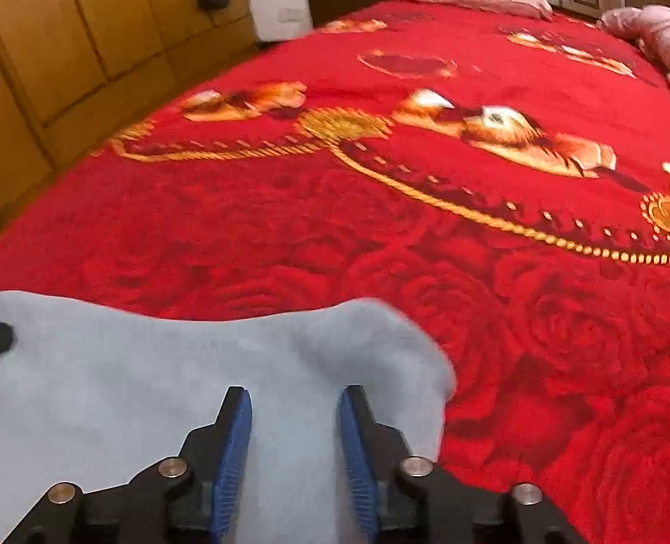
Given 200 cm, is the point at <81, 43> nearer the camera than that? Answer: Yes
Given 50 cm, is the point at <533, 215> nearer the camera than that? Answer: Yes
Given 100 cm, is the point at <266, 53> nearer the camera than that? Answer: Yes
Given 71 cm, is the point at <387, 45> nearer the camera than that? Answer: Yes
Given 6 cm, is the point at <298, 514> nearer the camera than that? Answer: No
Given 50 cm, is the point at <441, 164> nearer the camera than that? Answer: Yes
